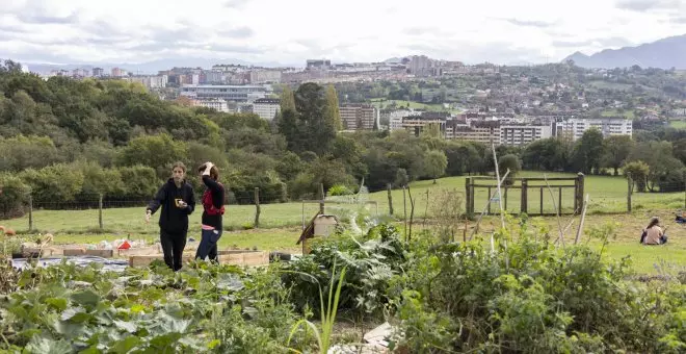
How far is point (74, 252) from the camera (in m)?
11.05
